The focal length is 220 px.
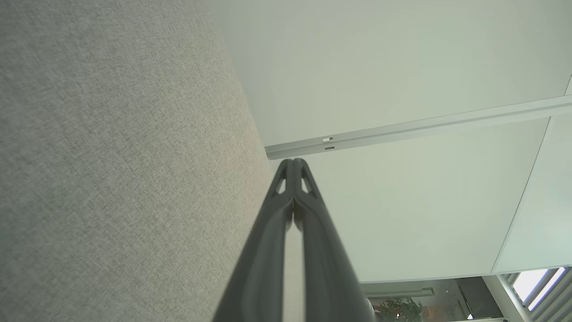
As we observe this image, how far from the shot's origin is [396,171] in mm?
776

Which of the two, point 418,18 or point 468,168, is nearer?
point 418,18

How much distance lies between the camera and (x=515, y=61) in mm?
527

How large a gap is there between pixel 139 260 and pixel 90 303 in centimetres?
3.3

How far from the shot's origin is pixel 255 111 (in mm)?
754

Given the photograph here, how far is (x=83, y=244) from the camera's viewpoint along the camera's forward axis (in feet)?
0.370

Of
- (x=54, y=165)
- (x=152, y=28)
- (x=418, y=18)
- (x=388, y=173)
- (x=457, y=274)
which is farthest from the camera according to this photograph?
(x=457, y=274)

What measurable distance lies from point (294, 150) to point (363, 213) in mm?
404

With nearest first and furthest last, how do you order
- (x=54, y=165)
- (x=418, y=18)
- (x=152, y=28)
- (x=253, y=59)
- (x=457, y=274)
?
(x=54, y=165) → (x=152, y=28) → (x=418, y=18) → (x=253, y=59) → (x=457, y=274)

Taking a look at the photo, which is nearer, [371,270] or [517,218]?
[517,218]

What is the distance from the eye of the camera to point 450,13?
1.630 ft

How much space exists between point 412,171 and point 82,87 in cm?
86.1

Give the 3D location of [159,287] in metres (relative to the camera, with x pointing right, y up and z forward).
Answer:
(-0.091, -0.096, 0.153)

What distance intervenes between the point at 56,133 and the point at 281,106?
25.34 inches

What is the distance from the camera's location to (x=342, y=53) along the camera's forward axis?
1.949ft

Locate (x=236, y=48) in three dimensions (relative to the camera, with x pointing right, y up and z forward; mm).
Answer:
(-148, 312, 637)

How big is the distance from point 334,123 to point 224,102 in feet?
1.634

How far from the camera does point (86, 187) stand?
0.118m

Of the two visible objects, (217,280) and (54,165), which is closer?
(54,165)

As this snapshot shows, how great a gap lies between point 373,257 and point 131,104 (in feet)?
3.827

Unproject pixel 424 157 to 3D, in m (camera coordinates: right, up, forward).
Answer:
(0.462, -0.009, 0.727)

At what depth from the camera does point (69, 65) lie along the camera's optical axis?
117mm

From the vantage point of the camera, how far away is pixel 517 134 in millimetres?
632
